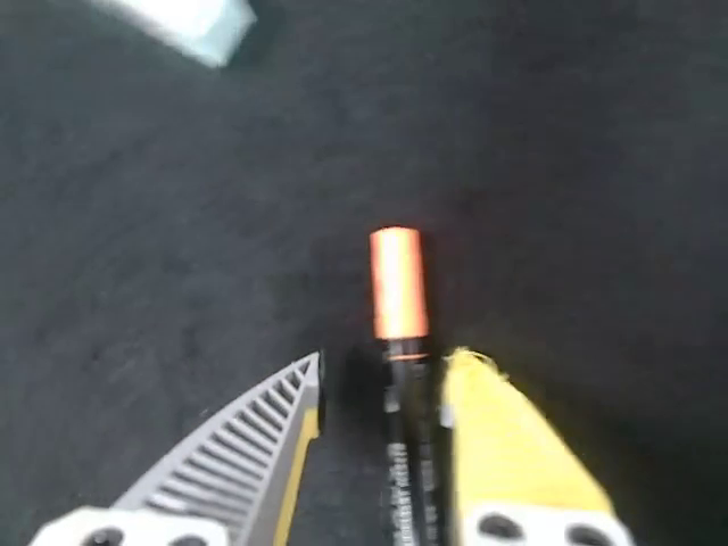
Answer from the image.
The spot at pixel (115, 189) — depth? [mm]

144 millimeters.

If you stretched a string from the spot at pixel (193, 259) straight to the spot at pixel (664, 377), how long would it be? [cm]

12.2 centimeters.

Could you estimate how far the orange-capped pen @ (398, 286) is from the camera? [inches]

4.9 inches.

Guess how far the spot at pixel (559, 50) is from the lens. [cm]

13.2 centimeters.

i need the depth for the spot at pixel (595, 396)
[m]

0.126 meters.

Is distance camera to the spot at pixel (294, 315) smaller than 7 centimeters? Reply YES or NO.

NO.

